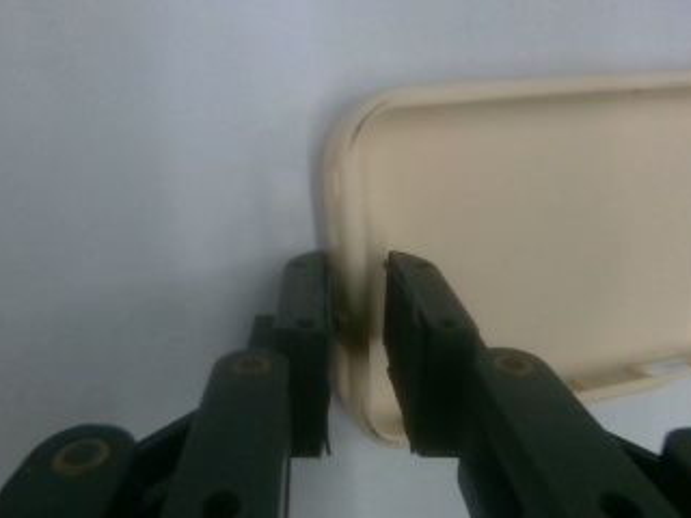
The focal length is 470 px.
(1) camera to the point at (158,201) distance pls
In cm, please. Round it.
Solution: 10 cm.
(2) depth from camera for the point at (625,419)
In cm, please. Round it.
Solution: 13 cm.
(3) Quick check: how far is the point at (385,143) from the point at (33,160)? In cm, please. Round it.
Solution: 7 cm.
